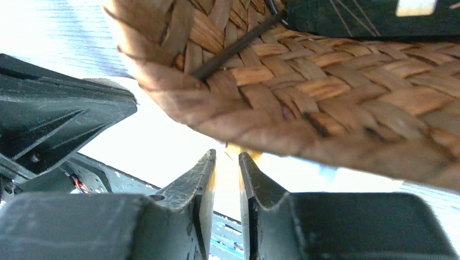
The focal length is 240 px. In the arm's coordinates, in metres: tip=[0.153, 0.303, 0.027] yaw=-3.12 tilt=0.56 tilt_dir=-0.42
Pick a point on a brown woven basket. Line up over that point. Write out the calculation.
Brown woven basket: at (340, 102)
Where the gripper would land: (238, 143)
Offset right in the image ≈ 0.056 m
Offset up in the image ≈ 0.081 m
Image right, in the arm's axes = (cos(yaw), sin(yaw)) = (cos(-3.12), sin(-3.12)) = (-1.000, -0.022)
Image up, in the arm's axes = (-sin(yaw), cos(yaw)) = (0.022, -1.000)
Move = offset right · image right + offset up · image up = 0.056 · (-1.000, -0.022) + 0.081 · (0.022, -1.000) = (-0.054, -0.082) m
Target = tip + move = (0.153, 0.303) + (-0.054, -0.082) = (0.099, 0.221) m
Distance to move = √((-0.054)² + (-0.082)²) = 0.098 m
Lined up before the move (within 0.02 m)? 0.098 ≥ 0.02, so no
